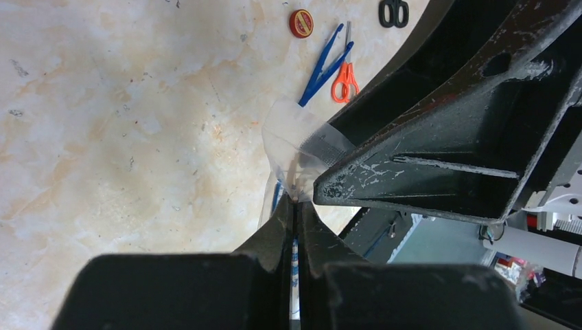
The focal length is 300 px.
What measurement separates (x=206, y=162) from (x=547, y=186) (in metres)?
0.23

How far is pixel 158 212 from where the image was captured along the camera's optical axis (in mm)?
236

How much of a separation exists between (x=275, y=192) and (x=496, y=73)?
236mm

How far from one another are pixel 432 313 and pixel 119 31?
0.787 ft

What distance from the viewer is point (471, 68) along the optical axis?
0.10m

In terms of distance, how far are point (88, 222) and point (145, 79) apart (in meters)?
0.11

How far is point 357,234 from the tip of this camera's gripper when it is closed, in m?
0.29

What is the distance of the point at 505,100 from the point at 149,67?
0.22 metres

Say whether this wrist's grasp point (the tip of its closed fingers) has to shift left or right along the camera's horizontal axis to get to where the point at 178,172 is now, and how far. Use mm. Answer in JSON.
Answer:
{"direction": "left", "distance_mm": 96}

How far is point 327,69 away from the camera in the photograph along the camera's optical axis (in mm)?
326

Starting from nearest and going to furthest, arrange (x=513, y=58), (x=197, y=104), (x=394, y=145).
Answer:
1. (x=513, y=58)
2. (x=394, y=145)
3. (x=197, y=104)

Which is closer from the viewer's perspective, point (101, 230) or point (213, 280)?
point (213, 280)

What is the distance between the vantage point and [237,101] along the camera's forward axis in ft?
0.87

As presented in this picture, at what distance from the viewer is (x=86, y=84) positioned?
0.631 ft

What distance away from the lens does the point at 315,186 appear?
0.401ft

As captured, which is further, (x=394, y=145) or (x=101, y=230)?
(x=101, y=230)

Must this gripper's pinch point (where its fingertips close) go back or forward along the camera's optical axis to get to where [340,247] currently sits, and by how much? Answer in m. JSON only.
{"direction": "back", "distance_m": 0.065}

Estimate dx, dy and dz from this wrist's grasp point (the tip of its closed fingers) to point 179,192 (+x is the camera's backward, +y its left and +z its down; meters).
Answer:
(-0.095, 0.096, 0.003)

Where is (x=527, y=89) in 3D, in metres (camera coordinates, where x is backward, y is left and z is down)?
(-0.107, -0.085, -0.027)

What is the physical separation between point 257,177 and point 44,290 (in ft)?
0.58

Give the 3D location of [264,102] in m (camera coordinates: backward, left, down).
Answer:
(-0.283, 0.030, -0.059)

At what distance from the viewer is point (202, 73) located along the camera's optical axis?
0.24 metres

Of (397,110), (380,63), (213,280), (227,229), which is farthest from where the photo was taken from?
(380,63)

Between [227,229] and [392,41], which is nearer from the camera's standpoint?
[227,229]

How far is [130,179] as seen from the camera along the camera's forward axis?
8.61 inches

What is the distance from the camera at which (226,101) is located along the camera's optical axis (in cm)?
25.7

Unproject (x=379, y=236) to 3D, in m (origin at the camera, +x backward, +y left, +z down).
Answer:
(-0.447, -0.126, 0.108)
